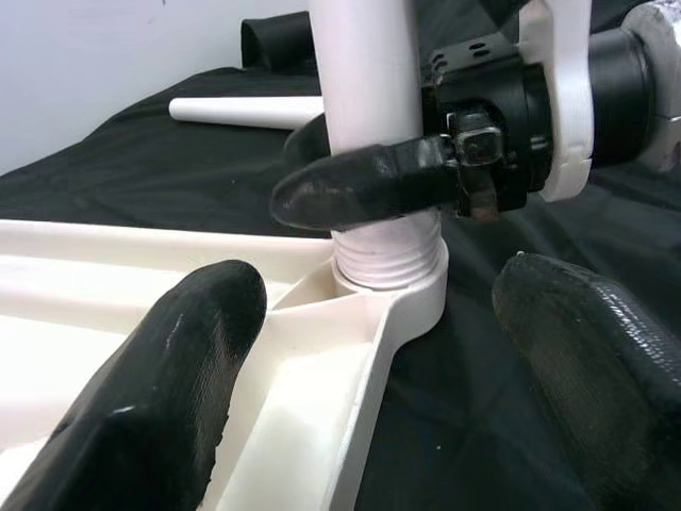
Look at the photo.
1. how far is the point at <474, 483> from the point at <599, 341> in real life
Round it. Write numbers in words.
eleven centimetres
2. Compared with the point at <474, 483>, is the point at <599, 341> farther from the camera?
no
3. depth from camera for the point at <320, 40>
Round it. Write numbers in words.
fifteen centimetres
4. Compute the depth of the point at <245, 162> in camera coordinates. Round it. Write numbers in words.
thirty-seven centimetres
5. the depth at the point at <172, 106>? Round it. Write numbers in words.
forty-two centimetres
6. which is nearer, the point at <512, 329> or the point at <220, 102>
the point at <512, 329>
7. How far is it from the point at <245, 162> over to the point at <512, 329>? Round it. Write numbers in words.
thirty-one centimetres
